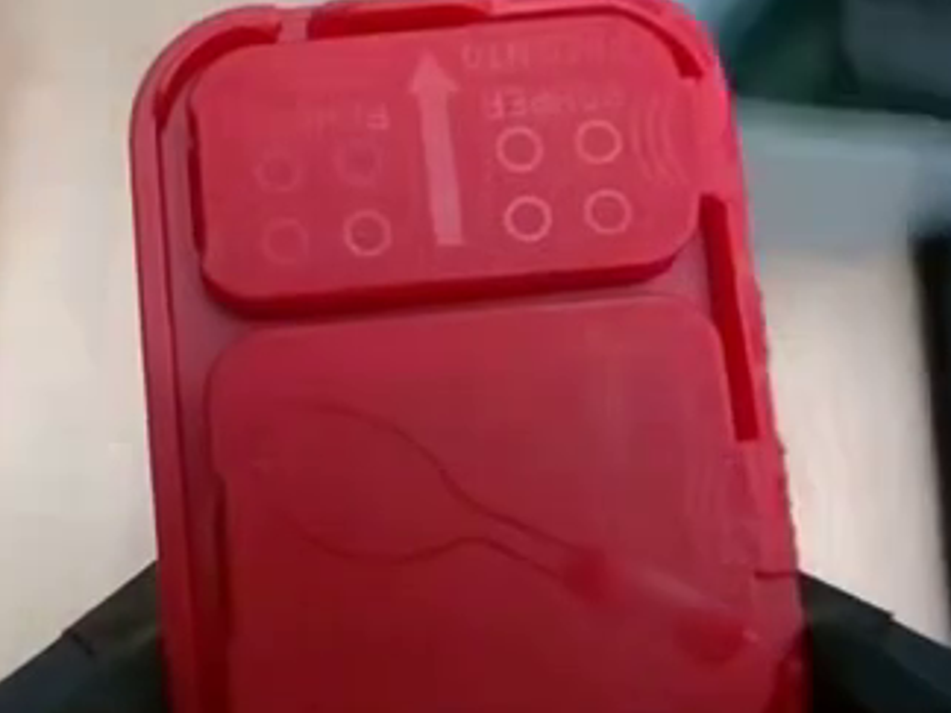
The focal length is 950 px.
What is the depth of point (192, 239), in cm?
7.4
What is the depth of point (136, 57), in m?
0.307
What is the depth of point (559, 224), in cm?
7.2
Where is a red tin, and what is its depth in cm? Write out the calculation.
Pixel: (468, 415)
Edge pixels: (151, 451), (767, 392)
Apparent span = √((767 − 151)² + (451 − 392)²) = 619 px
Real span ≈ 4.7 cm
Distance from the camera = focal length × real span / apparent span = 950 × 4.7 / 619 = 7.2 cm
